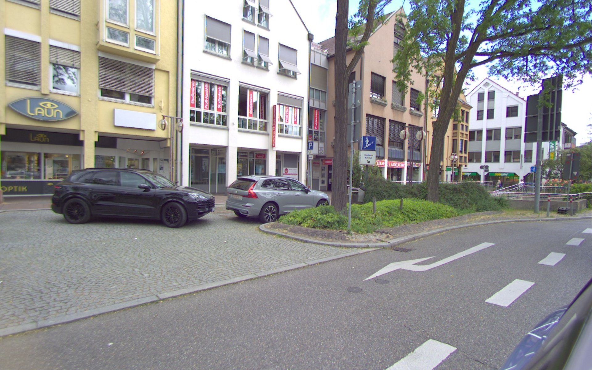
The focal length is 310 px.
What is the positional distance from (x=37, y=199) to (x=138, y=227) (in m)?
8.35

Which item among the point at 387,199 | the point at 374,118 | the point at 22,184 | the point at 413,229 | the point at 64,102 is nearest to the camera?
the point at 413,229

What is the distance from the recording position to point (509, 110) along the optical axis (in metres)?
46.1

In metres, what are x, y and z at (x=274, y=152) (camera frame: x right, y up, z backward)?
(-1.24, 1.98, -21.44)

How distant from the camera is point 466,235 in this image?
8.54 metres

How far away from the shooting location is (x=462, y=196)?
14.9 meters

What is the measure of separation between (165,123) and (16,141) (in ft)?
23.6

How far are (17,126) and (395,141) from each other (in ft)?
83.9

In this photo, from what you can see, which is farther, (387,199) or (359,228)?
(387,199)

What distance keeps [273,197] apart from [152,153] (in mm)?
11230

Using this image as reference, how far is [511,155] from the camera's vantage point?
49.5 metres

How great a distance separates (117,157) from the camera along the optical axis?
17346mm

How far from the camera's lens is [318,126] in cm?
2604

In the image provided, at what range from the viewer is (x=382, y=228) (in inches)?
324

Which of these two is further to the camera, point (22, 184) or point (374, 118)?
point (374, 118)

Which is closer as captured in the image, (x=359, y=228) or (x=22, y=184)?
(x=359, y=228)

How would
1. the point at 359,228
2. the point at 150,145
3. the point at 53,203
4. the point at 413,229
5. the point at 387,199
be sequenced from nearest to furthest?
the point at 359,228 < the point at 413,229 < the point at 53,203 < the point at 387,199 < the point at 150,145

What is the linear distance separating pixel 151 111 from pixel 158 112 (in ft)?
1.09

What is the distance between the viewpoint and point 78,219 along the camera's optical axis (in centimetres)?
919

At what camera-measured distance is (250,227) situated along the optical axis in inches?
378

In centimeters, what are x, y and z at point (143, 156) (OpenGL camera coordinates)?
(-918, 149, -1887)

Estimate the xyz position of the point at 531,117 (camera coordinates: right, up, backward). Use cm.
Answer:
(1196, 311, -1532)

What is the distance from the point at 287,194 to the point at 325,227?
335cm
